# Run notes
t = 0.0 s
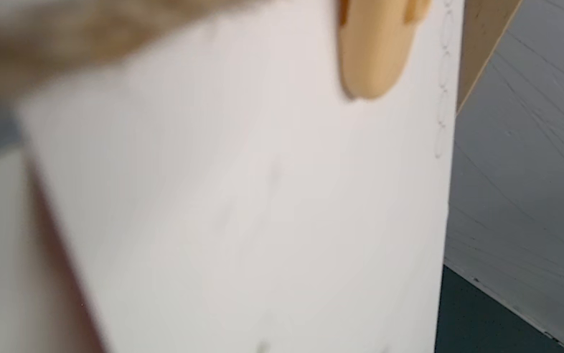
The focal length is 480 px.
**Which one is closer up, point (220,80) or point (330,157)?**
point (220,80)

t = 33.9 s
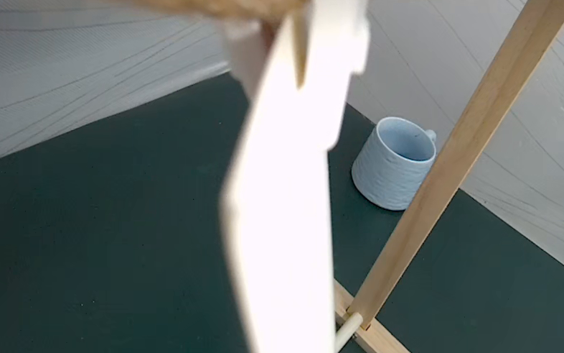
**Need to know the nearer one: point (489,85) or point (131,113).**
point (489,85)

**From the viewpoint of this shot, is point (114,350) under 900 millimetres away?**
Yes

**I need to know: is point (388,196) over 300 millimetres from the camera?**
Yes

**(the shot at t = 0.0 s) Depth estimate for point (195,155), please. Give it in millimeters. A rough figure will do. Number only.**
47

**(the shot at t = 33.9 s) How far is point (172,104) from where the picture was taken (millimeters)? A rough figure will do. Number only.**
703

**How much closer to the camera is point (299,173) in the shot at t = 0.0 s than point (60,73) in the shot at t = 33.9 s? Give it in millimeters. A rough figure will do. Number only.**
498

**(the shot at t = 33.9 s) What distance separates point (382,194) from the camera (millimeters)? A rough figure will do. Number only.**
660

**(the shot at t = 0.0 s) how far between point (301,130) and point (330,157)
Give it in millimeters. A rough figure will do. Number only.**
9

